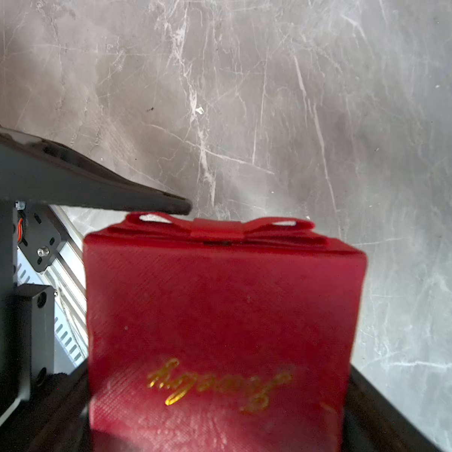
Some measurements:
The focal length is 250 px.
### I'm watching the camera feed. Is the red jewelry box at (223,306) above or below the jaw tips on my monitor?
above

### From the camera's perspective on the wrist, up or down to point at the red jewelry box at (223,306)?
up

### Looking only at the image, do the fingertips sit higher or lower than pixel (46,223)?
lower

